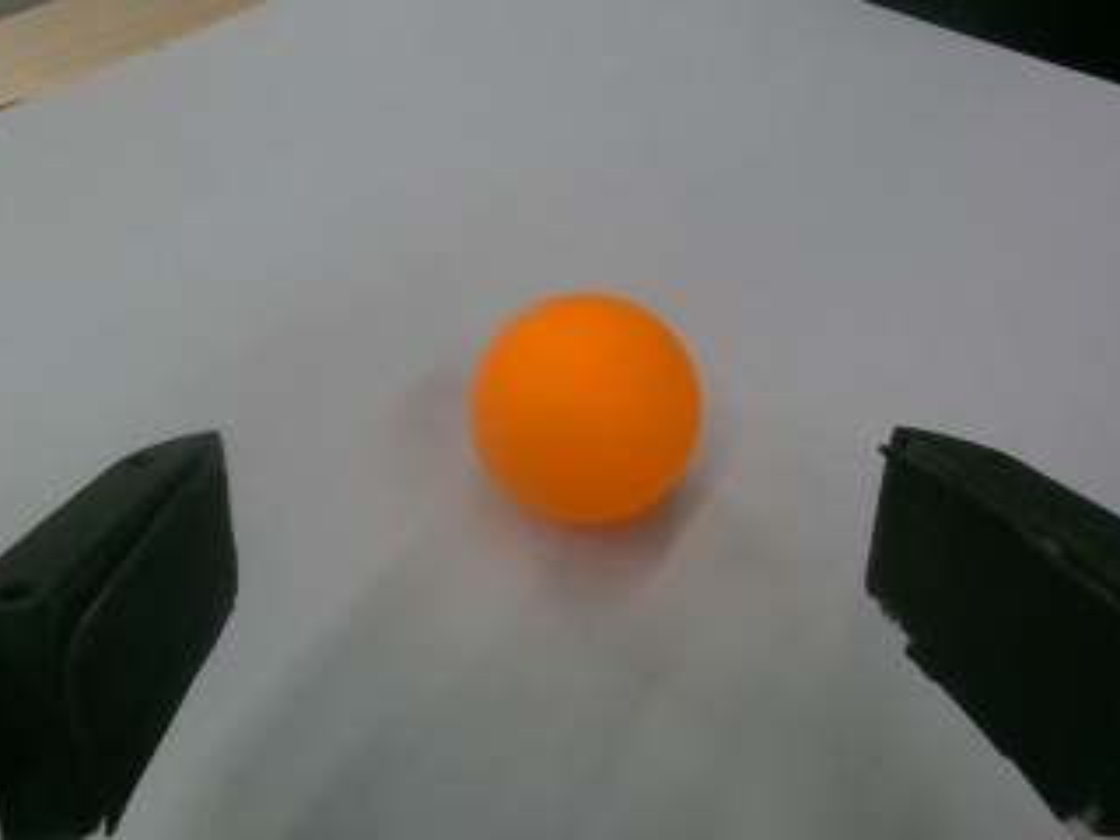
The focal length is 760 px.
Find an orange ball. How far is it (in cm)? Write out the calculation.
Location: (586, 393)
Edge pixels: (470, 409), (701, 409)
Size in pixels = 701 - 470 = 231 px
Physical size ~ 3.8 cm
Depth = focal length * physical size / size in pixels = 760 * 3.8 / 231 = 12.5 cm
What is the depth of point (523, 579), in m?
0.136
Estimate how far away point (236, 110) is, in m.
0.224
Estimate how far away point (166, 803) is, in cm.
11.3
